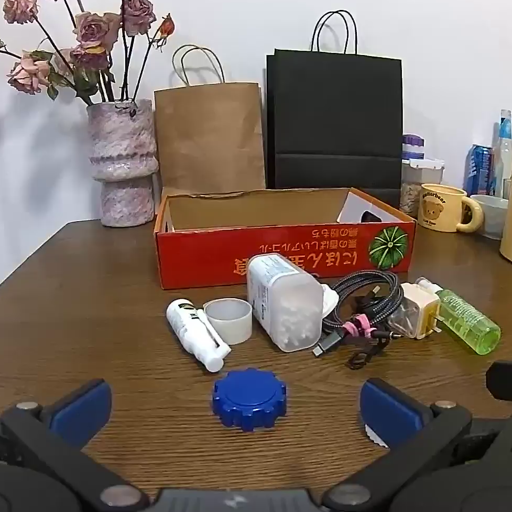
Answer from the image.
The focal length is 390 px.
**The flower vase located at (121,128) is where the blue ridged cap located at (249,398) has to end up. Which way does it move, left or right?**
left

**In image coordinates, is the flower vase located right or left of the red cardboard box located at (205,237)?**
left

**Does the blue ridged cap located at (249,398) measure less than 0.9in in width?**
no

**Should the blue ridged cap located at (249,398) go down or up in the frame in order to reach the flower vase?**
up

